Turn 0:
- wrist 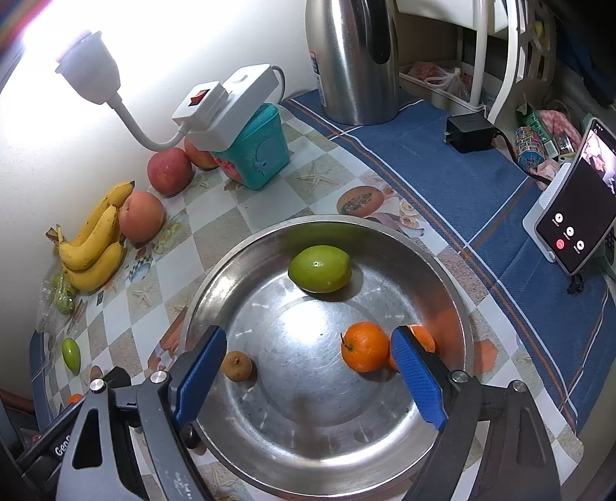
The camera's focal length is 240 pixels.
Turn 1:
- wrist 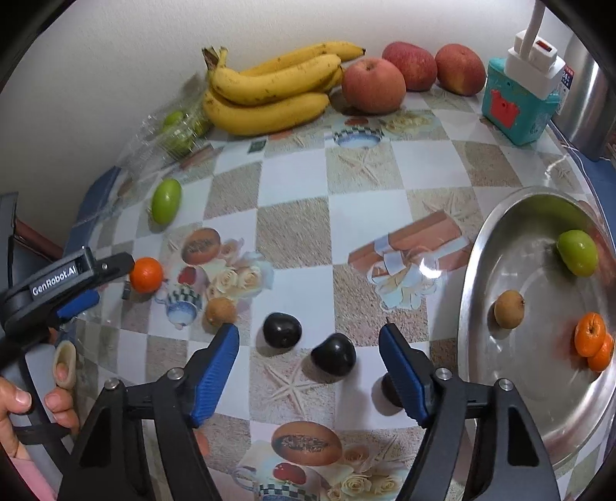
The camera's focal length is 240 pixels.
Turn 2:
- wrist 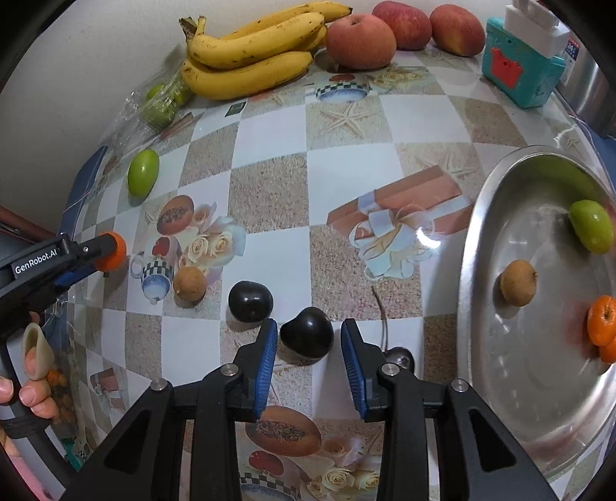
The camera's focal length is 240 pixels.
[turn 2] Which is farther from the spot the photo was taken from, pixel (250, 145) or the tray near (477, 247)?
pixel (250, 145)

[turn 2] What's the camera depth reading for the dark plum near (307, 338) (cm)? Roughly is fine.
12 centimeters

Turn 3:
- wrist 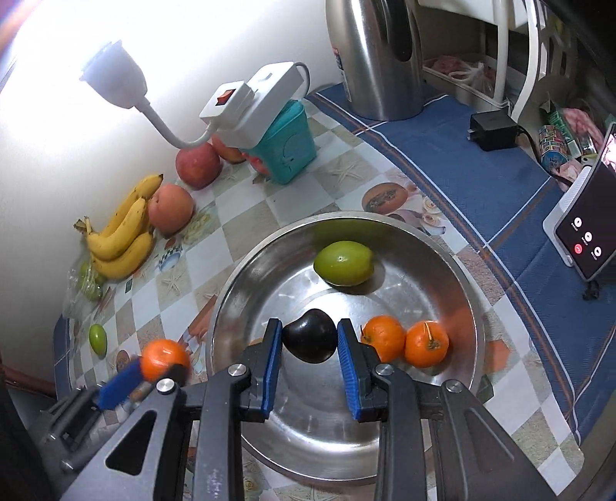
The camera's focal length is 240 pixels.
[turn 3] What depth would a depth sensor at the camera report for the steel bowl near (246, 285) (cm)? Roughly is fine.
22 centimeters

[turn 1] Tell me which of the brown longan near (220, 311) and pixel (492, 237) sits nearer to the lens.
pixel (492, 237)

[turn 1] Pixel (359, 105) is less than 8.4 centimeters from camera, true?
no

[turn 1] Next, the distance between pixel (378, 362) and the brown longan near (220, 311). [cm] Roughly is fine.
12 centimeters

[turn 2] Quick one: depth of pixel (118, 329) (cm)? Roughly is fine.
19 centimeters

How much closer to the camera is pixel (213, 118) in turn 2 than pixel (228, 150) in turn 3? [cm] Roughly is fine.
10 centimeters

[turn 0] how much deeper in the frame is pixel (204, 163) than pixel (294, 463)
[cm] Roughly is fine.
16 centimeters

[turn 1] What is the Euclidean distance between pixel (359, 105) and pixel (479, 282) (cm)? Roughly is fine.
21 centimeters

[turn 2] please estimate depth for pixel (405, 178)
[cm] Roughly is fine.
14 centimeters

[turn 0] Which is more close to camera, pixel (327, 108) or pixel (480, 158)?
pixel (480, 158)

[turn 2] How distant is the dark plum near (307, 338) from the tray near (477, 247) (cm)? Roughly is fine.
10 centimeters

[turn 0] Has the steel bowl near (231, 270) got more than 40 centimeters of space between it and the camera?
no

